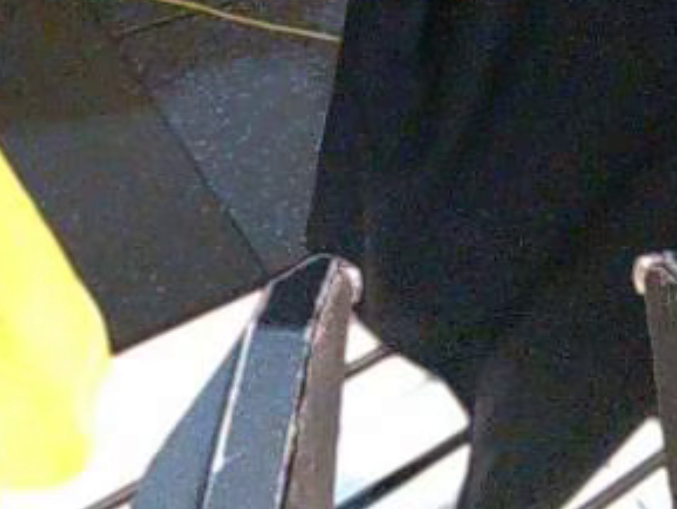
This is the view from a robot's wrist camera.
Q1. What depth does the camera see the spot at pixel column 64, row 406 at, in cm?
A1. Estimated at 39.4 centimetres.

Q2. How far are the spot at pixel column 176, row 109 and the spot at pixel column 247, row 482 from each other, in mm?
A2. About 1169 millimetres, straight-line.

